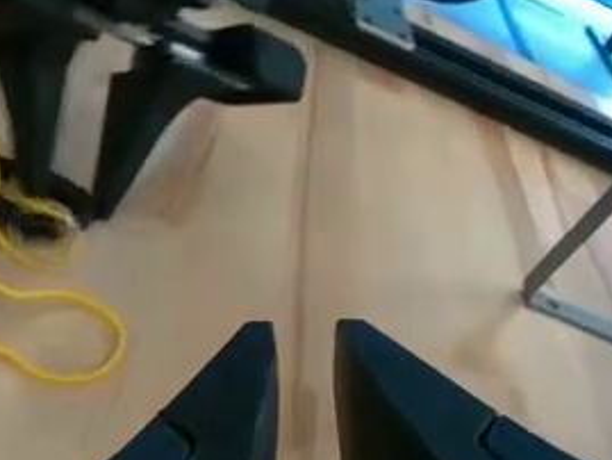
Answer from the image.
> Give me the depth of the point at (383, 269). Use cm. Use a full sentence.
Looking through the camera, the point at (383, 269) is about 38.3cm away.
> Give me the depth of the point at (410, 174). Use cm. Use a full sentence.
The point at (410, 174) appears at a camera distance of 47.2cm.
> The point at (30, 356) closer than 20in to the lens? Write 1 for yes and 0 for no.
1
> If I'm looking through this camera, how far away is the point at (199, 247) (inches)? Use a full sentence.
From where the picture was taken, the point at (199, 247) is about 13.0in away.
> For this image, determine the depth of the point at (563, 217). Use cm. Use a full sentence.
The distance between the lens and the point at (563, 217) is 52.9cm.
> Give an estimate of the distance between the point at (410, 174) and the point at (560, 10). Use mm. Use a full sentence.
The vector from the point at (410, 174) to the point at (560, 10) has a length of 4240mm.
